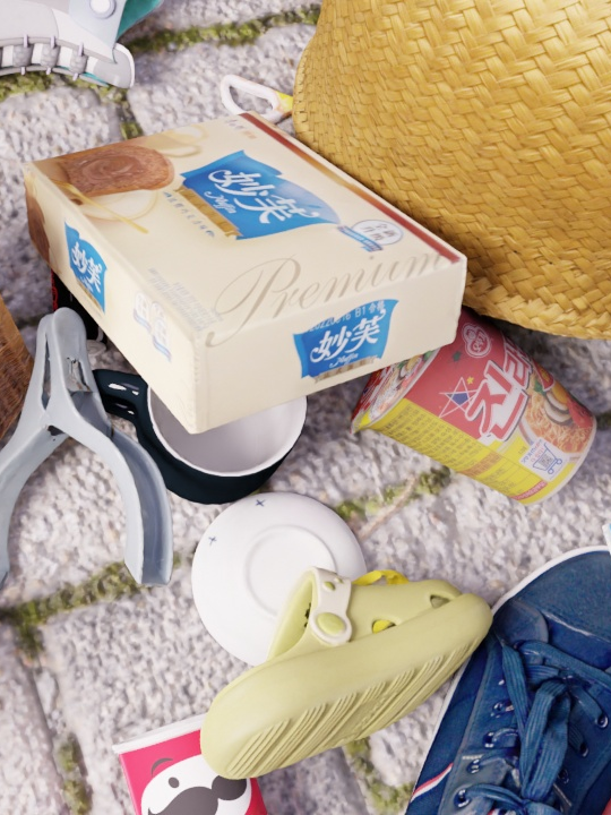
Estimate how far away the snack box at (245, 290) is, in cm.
55.2
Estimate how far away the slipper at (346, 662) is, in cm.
54.2
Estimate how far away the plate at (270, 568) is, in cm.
59.6
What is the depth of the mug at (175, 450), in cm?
58.2
